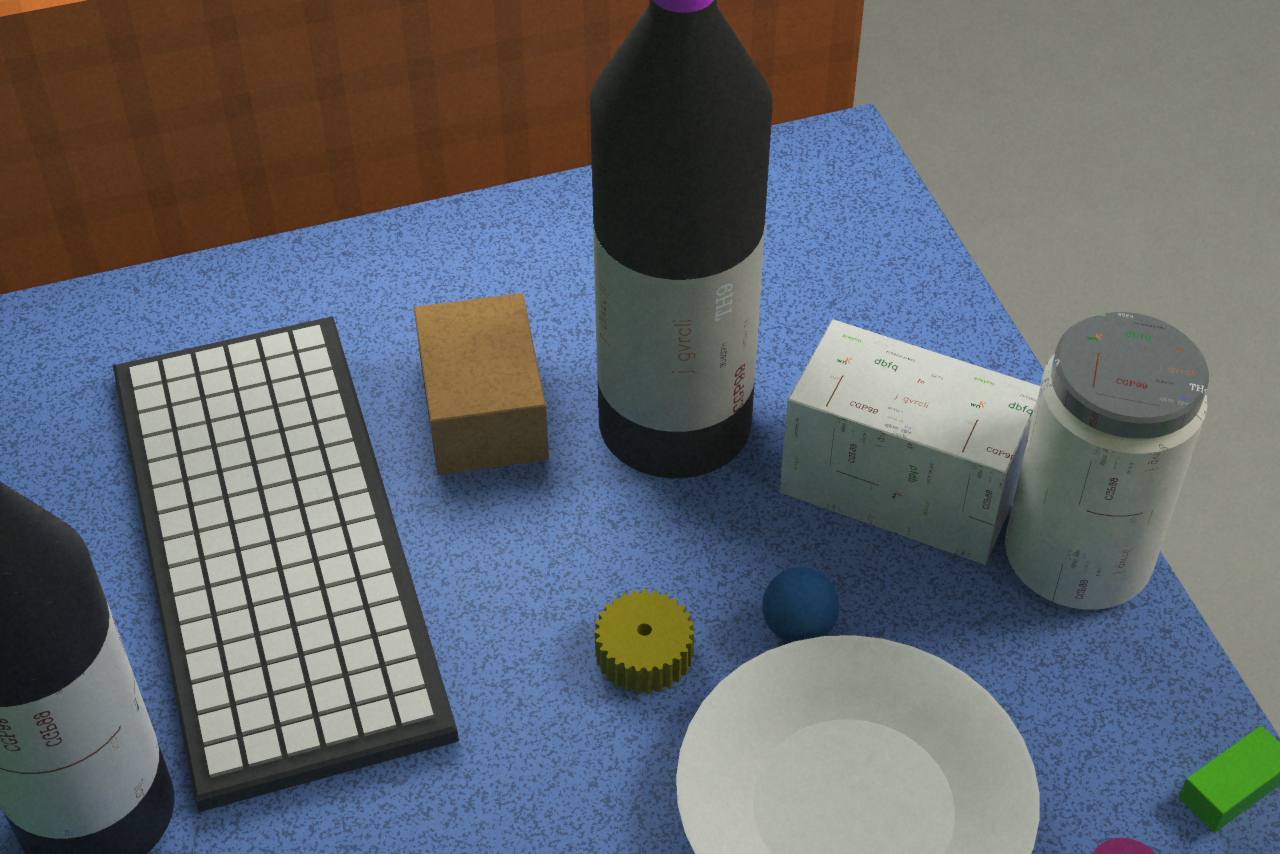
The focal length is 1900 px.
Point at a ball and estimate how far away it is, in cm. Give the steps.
Pixel: (800, 604)
Opposite edges: (763, 610), (837, 596)
Size in the image = sqrt((837 - 763)^2 + (610 - 596)^2) = 75 px
Physical size: about 3.8 cm
Distance = focal length * physical size / size in the image = 1900 * 3.8 / 75 = 96.3 cm
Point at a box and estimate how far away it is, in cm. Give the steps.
Pixel: (907, 440)
Opposite edges: (787, 400), (1018, 477)
Size in the image = sqrt((1018 - 787)^2 + (477 - 400)^2) = 243 px
Physical size: about 12.7 cm
Distance = focal length * physical size / size in the image = 1900 * 12.7 / 243 = 99.3 cm
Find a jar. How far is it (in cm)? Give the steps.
Pixel: (1106, 459)
Opposite edges: (1029, 435), (1181, 485)
Size in the image = sqrt((1181 - 1029)^2 + (485 - 435)^2) = 160 px
Physical size: about 7.7 cm
Distance = focal length * physical size / size in the image = 1900 * 7.7 / 160 = 91.4 cm
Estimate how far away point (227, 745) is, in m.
0.927
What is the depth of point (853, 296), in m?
1.153
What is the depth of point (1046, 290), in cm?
227.6
